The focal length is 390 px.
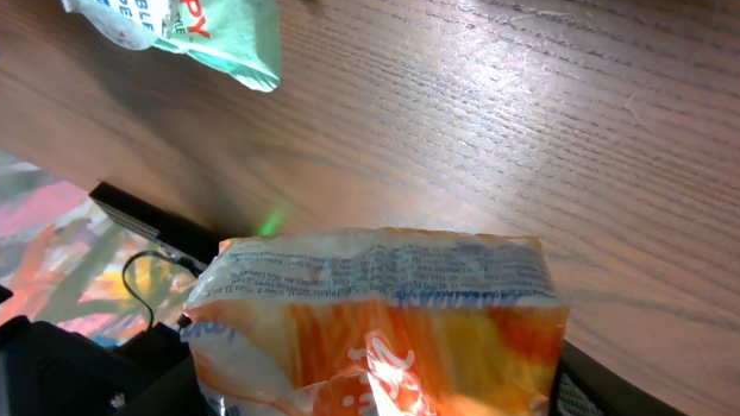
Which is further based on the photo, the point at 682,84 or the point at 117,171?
the point at 117,171

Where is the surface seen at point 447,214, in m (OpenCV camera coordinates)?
(0.039, 0.003, 0.192)

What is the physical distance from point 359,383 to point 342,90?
4.80 inches

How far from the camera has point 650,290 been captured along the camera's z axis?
17.0cm

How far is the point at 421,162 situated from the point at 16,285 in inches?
38.71

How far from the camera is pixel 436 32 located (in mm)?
121

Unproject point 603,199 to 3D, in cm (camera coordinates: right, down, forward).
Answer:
(8.7, -0.3, 14.3)

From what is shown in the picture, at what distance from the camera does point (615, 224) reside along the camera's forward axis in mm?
150

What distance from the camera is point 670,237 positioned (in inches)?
5.63

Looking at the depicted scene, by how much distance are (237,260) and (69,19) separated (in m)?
0.22

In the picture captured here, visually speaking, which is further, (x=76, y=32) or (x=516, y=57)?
(x=76, y=32)

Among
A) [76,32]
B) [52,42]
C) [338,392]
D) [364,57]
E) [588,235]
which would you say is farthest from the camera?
[52,42]

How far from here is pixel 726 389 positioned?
0.662 feet

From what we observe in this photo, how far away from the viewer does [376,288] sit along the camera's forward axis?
2.58 inches

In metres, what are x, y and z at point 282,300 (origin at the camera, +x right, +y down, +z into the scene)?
(-0.014, 0.015, 0.063)

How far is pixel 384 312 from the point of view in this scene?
0.06m

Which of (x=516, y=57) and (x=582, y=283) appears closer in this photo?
(x=516, y=57)

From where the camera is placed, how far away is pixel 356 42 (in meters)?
0.14

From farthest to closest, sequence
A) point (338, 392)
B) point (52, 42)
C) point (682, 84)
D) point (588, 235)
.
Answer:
point (52, 42), point (588, 235), point (682, 84), point (338, 392)

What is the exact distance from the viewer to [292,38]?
147 millimetres

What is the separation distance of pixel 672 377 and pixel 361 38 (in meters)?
0.24

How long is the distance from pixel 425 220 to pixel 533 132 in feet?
0.28

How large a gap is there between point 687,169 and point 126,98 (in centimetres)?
29.4
